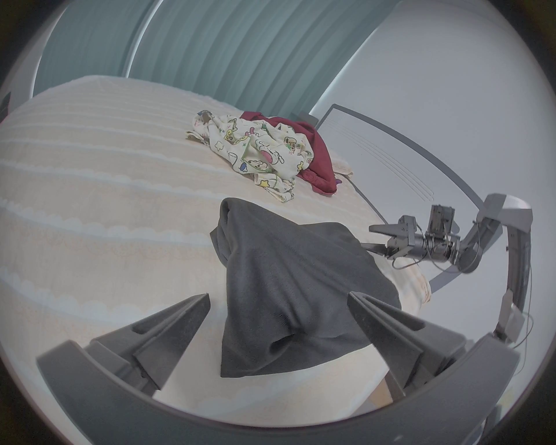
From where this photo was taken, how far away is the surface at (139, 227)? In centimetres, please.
11.8 centimetres

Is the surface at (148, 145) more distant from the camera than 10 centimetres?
yep

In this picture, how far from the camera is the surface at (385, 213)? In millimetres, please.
697 millimetres

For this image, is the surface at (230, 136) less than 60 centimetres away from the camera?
yep

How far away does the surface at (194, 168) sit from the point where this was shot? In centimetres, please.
22.4 centimetres

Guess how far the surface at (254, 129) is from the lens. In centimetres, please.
33.7 centimetres

